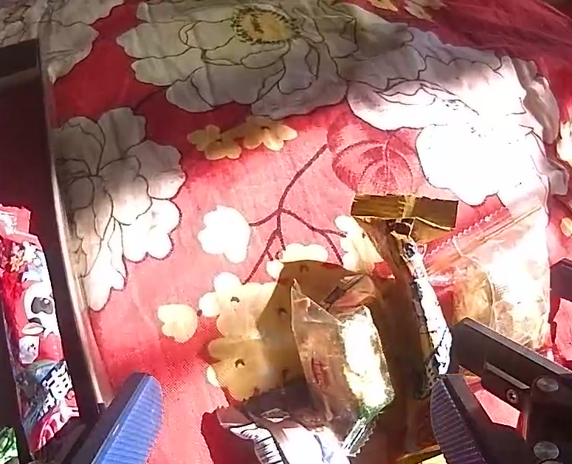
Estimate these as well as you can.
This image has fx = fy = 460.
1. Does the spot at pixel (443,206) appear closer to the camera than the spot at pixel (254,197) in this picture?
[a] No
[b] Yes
b
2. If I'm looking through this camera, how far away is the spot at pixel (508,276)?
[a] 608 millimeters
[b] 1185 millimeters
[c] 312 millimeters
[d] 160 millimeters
d
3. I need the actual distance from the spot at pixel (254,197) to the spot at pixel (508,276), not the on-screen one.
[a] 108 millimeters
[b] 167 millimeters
a
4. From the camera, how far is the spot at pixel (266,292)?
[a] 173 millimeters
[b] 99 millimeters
a
